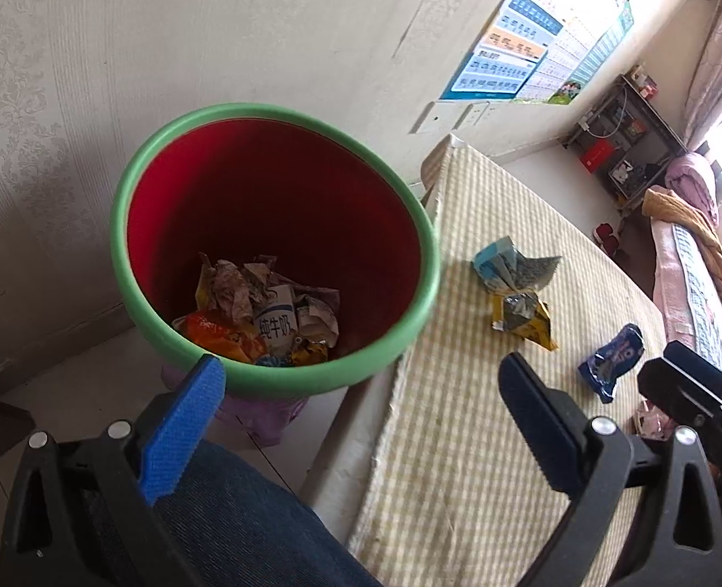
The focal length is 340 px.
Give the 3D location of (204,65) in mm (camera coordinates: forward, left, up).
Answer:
(254, 159, 223)

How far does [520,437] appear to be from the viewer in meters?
0.25

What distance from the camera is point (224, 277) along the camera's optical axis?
1.085 feet

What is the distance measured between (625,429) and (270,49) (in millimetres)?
619

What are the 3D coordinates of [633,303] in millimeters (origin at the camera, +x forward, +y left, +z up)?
(440, -465, -30)

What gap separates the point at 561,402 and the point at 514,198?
0.40 metres

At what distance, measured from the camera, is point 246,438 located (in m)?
0.58

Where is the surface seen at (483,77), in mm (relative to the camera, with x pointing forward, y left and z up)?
(604, -275, 473)

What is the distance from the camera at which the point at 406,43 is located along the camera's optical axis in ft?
1.28

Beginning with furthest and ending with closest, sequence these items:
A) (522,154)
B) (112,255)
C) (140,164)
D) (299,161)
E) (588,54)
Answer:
(522,154) > (588,54) > (299,161) > (140,164) > (112,255)

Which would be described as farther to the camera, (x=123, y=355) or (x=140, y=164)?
(x=123, y=355)

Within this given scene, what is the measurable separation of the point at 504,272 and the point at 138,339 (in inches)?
25.52

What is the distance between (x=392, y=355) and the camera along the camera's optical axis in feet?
0.68

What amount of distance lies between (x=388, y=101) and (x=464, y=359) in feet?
1.49

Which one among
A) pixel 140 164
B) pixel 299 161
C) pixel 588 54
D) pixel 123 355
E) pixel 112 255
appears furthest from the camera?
pixel 588 54

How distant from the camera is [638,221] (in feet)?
5.28

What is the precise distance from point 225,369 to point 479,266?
0.24 meters

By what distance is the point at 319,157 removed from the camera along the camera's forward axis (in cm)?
31.1

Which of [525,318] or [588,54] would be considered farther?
[588,54]

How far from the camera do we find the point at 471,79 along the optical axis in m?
0.58

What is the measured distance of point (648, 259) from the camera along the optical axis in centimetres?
121.1

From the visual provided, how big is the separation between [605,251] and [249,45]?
5.831 ft

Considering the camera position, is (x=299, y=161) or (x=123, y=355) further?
(x=123, y=355)
